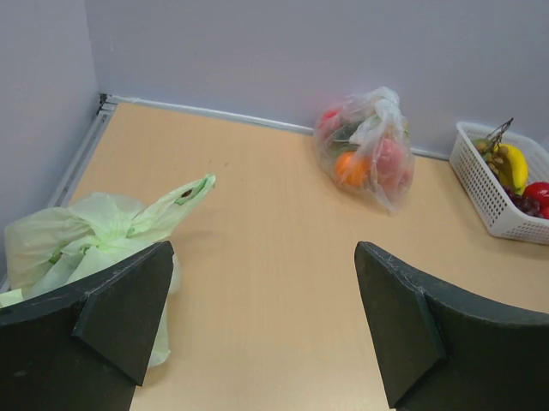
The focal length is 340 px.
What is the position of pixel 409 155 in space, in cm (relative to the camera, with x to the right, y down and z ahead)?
(27.3, -11.3, 68.7)

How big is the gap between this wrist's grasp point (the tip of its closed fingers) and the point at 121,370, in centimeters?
7.2

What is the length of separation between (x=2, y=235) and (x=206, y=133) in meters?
0.42

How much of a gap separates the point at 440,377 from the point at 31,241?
454 millimetres

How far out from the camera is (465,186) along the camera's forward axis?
841 mm

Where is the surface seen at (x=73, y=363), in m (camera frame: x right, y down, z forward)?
(-0.047, 0.035, 0.076)

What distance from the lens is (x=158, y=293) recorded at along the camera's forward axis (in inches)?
5.11

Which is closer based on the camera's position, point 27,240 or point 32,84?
point 27,240

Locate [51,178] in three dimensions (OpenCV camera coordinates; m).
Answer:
(-0.408, -0.058, 0.602)

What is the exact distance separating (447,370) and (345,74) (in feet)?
2.59

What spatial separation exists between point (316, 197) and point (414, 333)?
0.61 metres

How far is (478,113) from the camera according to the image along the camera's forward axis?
86.4 cm

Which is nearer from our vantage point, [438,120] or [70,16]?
[70,16]

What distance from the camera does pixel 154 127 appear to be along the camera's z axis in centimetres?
72.2

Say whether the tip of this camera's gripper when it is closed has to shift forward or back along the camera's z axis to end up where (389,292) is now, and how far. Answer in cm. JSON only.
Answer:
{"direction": "back", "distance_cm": 4.4}

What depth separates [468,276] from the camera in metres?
0.65

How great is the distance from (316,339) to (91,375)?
448 millimetres

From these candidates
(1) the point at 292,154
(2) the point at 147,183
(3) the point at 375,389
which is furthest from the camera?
(1) the point at 292,154

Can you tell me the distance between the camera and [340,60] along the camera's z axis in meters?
0.74

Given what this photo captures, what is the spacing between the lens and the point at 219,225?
23.07 inches

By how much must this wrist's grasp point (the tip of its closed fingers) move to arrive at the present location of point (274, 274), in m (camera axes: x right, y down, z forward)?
(0.003, 0.088, 0.399)

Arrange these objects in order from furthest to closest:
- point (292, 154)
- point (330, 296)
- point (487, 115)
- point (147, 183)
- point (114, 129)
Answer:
point (487, 115) → point (292, 154) → point (114, 129) → point (147, 183) → point (330, 296)

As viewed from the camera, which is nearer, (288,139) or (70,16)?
(70,16)

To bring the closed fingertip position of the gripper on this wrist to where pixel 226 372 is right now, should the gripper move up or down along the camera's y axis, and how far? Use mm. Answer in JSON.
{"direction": "down", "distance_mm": 194}

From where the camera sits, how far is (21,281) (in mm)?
394

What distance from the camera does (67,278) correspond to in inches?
15.15

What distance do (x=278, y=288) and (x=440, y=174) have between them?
59.2 cm
